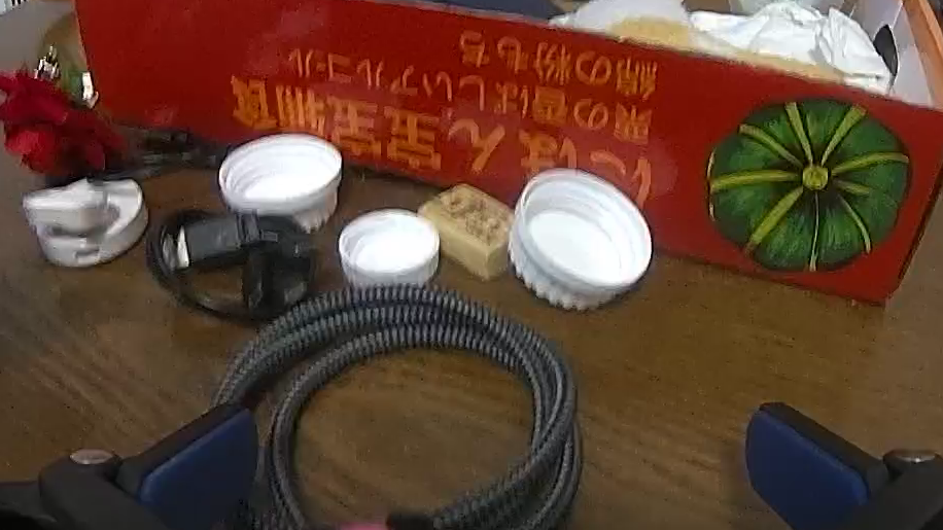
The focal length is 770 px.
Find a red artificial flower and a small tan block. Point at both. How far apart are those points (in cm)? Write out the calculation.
Red artificial flower: pixel (49, 127), depth ≈ 24.3 cm
Small tan block: pixel (469, 228), depth ≈ 23.2 cm
Offset across the image ≈ 15.8 cm
Depth offset = 24.3 - 23.2 = 1.1 cm
Distance = sqrt(offset across the image^2 + depth offset^2) = sqrt(15.8^2 + 1.1^2) = 15.8 cm
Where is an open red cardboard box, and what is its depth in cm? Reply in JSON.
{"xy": [507, 141], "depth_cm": 23.8}
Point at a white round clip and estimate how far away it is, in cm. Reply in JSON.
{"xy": [86, 217], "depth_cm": 21.9}
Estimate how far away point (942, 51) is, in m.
0.215
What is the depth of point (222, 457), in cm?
11.3
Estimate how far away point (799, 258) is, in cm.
22.3
